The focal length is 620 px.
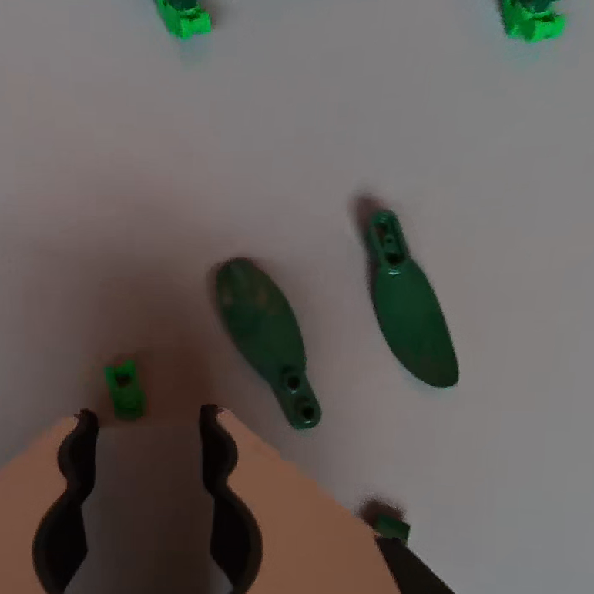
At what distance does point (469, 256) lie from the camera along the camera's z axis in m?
0.18

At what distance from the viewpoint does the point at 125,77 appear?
18.5cm

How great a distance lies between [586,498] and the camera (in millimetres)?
161

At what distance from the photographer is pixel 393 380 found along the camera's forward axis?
0.17 metres

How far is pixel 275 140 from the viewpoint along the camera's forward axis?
0.18m

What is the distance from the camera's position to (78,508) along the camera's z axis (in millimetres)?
96

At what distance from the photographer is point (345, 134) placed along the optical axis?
0.19 metres

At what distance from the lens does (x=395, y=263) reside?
176 millimetres
